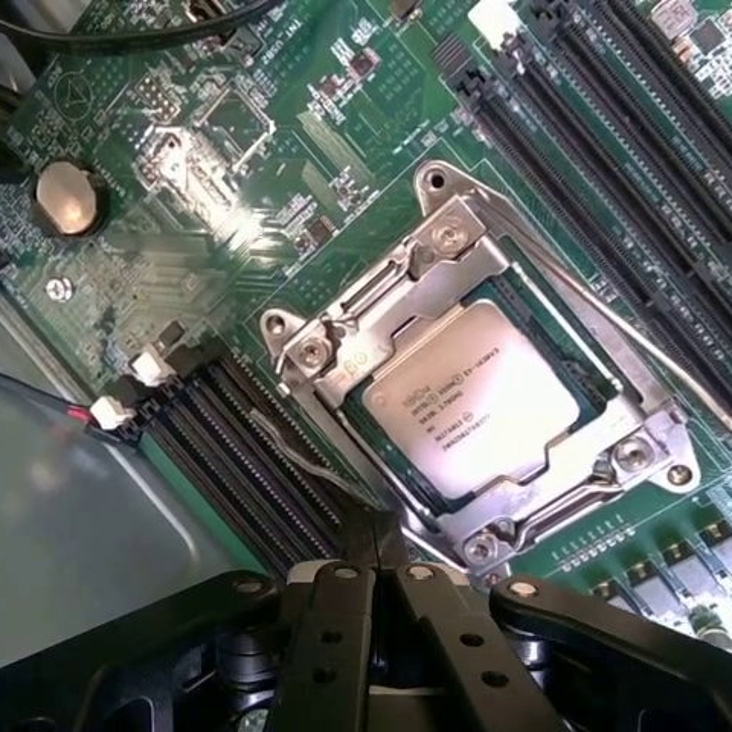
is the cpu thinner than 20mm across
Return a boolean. False
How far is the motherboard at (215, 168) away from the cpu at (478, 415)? 96mm.
